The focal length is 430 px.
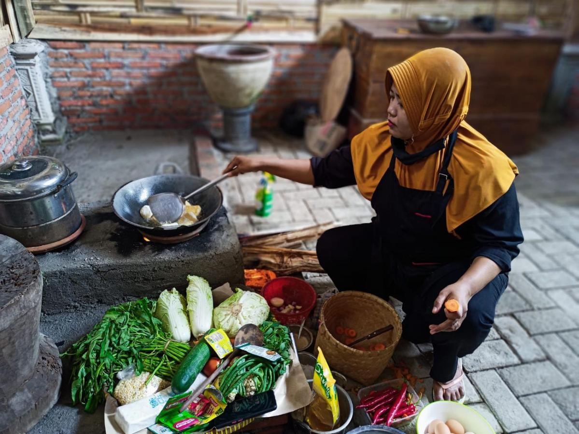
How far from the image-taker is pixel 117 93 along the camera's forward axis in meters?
4.93

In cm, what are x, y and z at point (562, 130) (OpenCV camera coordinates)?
(417, -131, 651)

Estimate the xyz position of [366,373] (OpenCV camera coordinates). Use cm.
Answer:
(42, 86, 234)

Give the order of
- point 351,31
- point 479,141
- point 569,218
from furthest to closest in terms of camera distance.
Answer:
point 351,31
point 569,218
point 479,141

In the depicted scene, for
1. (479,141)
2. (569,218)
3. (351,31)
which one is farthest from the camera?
(351,31)

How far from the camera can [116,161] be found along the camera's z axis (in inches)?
171

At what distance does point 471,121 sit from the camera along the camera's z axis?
17.6ft

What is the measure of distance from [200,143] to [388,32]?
246 cm

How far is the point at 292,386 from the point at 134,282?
1.16 m

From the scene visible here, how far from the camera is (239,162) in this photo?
2703 millimetres

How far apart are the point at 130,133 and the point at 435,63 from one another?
4.02 meters

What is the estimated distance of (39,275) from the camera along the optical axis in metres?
1.88

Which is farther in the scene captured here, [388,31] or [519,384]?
[388,31]

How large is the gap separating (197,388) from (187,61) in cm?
405

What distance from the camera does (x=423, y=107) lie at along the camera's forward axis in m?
2.00

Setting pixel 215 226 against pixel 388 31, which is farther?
pixel 388 31

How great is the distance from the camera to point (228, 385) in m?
2.07

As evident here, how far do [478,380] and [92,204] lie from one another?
2740 mm

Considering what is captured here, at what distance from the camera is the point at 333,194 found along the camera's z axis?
4.45 metres

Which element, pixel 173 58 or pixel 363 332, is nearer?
pixel 363 332

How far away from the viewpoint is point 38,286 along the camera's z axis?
186 centimetres

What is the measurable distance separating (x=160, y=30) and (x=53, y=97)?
1.42m

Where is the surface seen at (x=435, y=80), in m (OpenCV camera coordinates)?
(0.66, -0.62, 1.93)
